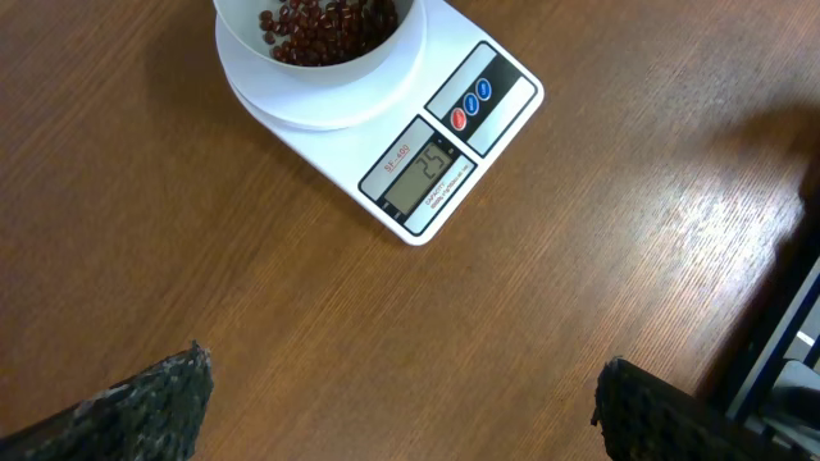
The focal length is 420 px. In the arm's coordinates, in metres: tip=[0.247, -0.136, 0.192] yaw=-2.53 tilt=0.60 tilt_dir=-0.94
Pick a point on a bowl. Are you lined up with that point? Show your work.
Bowl: at (305, 74)
Spot straight below the gripper: (411, 319)
Offset right in the picture: about -0.063 m
Offset up in the picture: about 0.144 m
Picture right, in the arm's axes = (cos(yaw), sin(yaw)) = (cos(-2.53), sin(-2.53)) = (-0.819, -0.574)
Picture up, in the arm's axes = (-sin(yaw), cos(yaw)) = (0.574, -0.819)
Move = offset right * picture right + offset up * picture up = -0.063 * (-0.819, -0.574) + 0.144 * (0.574, -0.819) = (0.134, -0.082) m
New position = tip + move = (0.247, -0.136) + (0.134, -0.082) = (0.381, -0.218) m
Distance to move = sqrt(0.134^2 + (-0.082)^2) = 0.157 m
Lined up (within 0.02 m)? 0.157 >= 0.02, so no
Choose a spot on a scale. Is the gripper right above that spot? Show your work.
Scale: at (405, 132)
Spot straight below the gripper: (411, 319)
Offset right in the picture: about -0.005 m
Offset up in the picture: about 0.129 m
Picture right, in the arm's axes = (cos(yaw), sin(yaw)) = (cos(-2.53), sin(-2.53)) = (-0.819, -0.574)
Picture up, in the arm's axes = (-sin(yaw), cos(yaw)) = (0.574, -0.819)
Move = offset right * picture right + offset up * picture up = -0.005 * (-0.819, -0.574) + 0.129 * (0.574, -0.819) = (0.078, -0.103) m
New position = tip + move = (0.247, -0.136) + (0.078, -0.103) = (0.325, -0.239) m
Distance to move = sqrt(0.078^2 + (-0.103)^2) = 0.129 m
Lined up (within 0.02 m)? 0.129 >= 0.02, so no
